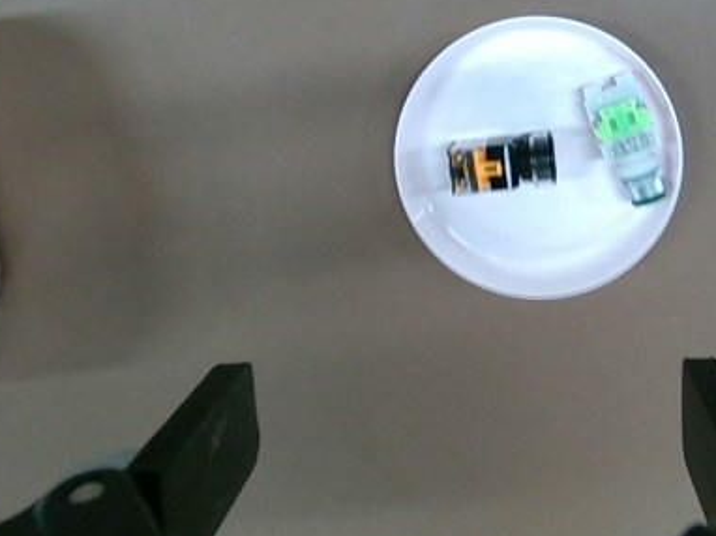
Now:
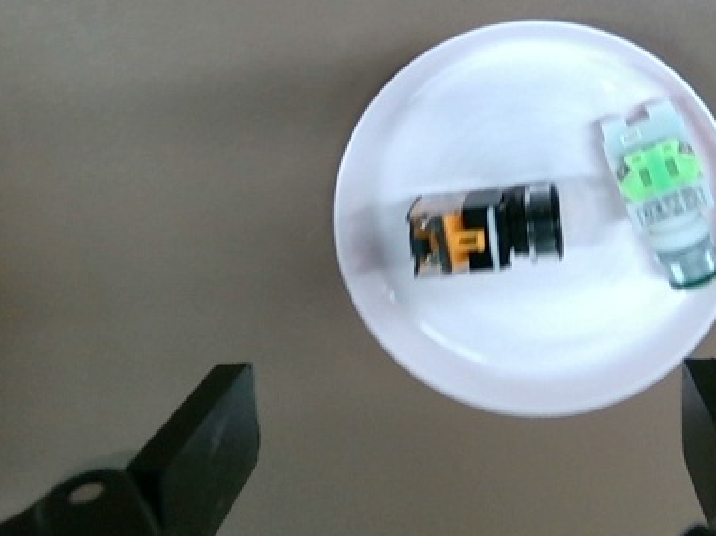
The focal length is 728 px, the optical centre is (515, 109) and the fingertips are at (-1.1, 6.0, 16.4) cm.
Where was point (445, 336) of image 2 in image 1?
[473, 240]
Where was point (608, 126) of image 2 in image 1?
[588, 91]
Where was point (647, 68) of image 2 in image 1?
[616, 50]
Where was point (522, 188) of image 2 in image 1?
[527, 135]
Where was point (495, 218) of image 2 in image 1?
[508, 153]
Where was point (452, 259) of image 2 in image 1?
[479, 181]
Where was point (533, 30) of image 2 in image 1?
[535, 23]
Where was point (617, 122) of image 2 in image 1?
[594, 88]
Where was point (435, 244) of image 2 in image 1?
[467, 171]
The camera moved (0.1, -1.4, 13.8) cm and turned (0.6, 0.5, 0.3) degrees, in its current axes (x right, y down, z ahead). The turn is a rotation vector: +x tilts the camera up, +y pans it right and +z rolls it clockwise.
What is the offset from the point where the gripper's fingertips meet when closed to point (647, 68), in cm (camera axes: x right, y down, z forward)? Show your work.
Match in image 1: (616, 50)
Lens distortion: small
Corrected for the turn = (616, 50) rotated by (-0.6, -0.5, -0.3) degrees = (609, 57)
Disparity in x = 609 - 647 = -38 px
Pixels from centre = 609 - 515 = 94 px
Depth = (focal length × move right - pixels from centre × move ahead) / disparity = (728 × 0.1 - 94 × 13.8) / (-38) = (72.8 - 1297.2) / (-38) = -1224.4 / (-38) = 32.2 cm
Right of the camera = (x - centre x) × depth / focal length = (647 - 515) × 32.2 / 728 = 5.8 cm
Down from the camera = (y - centre y) × depth / focal length = (68 - 109) × 32.2 / 728 = -1.8 cm
From the fingertips = (right, down, depth) - fingertips = (5.8, -1.8, 32.2) - (-1.1, 6.0, 16.4) = (6.9, -7.8, 15.8) cm
Between the fingers? no
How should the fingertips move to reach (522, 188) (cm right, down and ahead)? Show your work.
Match in image 1: (527, 135)
Lens distortion: small
Corrected for the turn = (527, 135) rotated by (-0.6, -0.5, -0.3) degrees = (521, 143)
Disparity in y = 143 - 188 = -45 px
Pixels from centre = 143 - 109 = 34 px
Depth = (focal length × move down - pixels from centre × move ahead) / disparity = (728 × (-1.4) - 34 × 13.8) / (-45) = (-1019.2 - 469.2) / (-45) = -1488.4 / (-45) = 33.1 cm
Right of the camera = (x - centre x) × depth / focal length = (522 - 515) × 33.1 / 728 = 0.3 cm
Down from the camera = (y - centre y) × depth / focal length = (188 - 109) × 33.1 / 728 = 3.6 cm
From the fingertips = (right, down, depth) - fingertips = (0.3, 3.6, 33.1) - (-1.1, 6.0, 16.4) = (1.4, -2.4, 16.7) cm
Between the fingers? no
